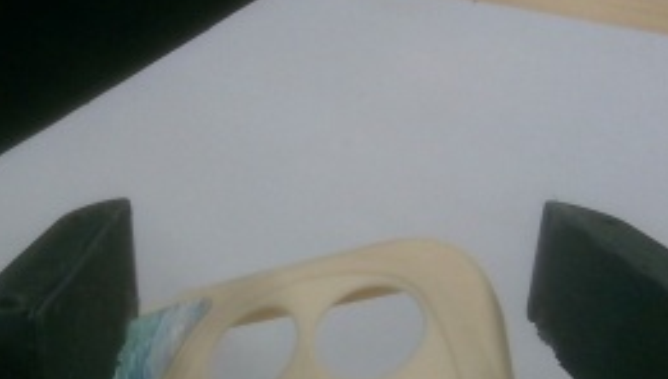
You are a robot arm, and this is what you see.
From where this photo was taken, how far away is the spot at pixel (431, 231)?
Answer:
I'd say 264 mm.
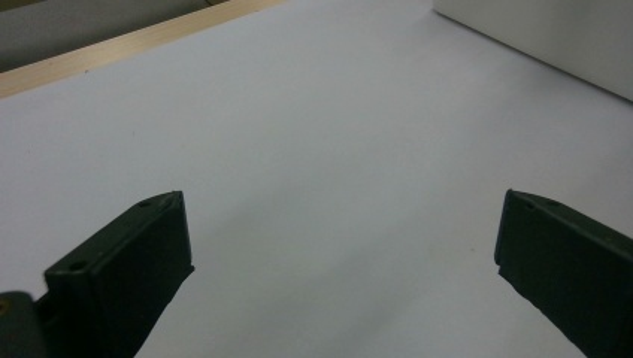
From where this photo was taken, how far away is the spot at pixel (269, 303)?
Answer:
I'd say 185 mm.
